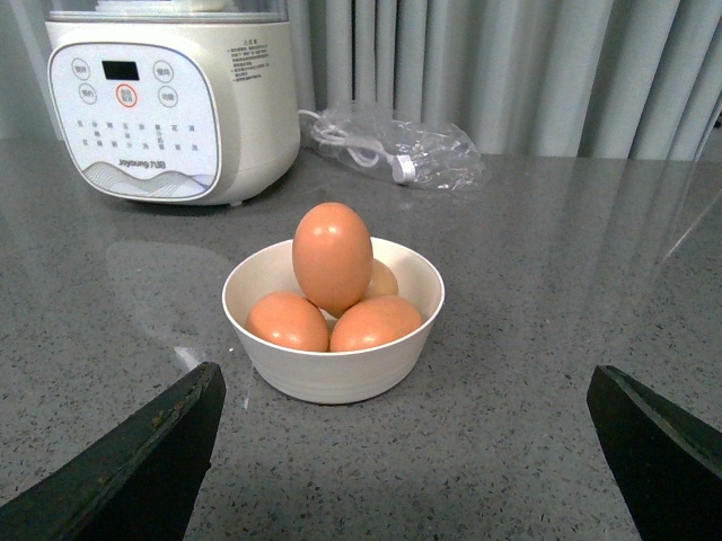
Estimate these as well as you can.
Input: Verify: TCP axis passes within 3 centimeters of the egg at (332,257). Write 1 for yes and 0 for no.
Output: 0
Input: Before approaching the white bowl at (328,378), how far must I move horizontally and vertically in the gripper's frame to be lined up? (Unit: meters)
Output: Left 0.023 meters, down 0.075 meters
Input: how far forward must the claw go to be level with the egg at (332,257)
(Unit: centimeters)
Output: Approx. 12.3 centimeters
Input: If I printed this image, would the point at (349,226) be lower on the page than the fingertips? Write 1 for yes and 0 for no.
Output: 0
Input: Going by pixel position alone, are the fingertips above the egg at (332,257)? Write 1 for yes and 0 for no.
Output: 0
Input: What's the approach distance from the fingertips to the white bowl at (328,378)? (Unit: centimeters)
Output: Approx. 8.0 centimeters
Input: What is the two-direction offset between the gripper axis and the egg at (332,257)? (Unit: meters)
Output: Left 0.023 meters, down 0.035 meters
